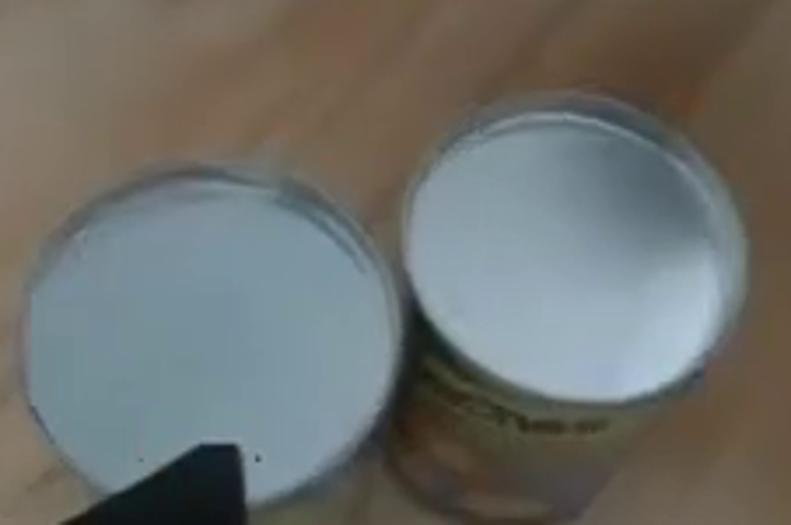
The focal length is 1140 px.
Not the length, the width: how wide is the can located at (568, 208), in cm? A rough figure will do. Around 6 centimetres across.
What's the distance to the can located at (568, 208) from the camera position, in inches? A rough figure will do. It's roughly 9 inches from the lens.
